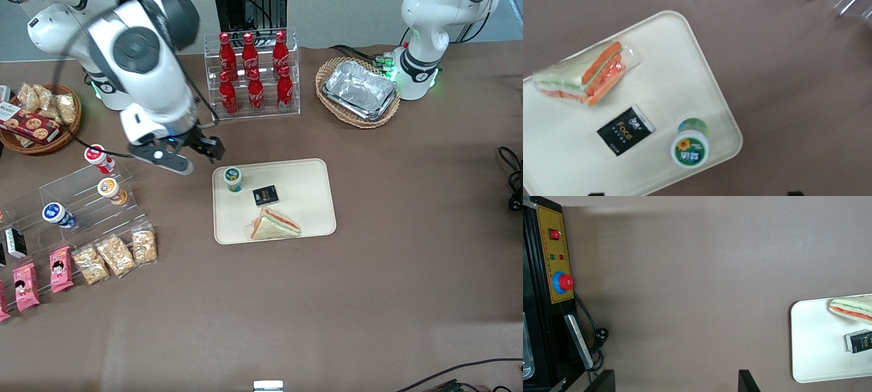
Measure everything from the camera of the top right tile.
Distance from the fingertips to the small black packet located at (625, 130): 0.362 metres.
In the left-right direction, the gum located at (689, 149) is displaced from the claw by 0.033 metres to the left.
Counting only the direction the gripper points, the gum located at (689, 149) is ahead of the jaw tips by 0.280 metres.
